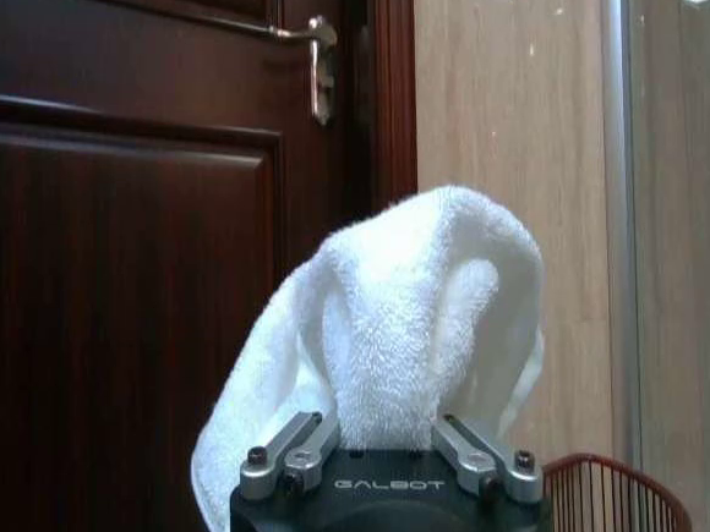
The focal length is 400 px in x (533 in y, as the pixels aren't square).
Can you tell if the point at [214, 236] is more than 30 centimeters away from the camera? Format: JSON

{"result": true}

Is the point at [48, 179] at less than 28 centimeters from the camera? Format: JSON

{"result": false}

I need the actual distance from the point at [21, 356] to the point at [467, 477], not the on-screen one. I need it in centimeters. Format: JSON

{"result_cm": 63.9}

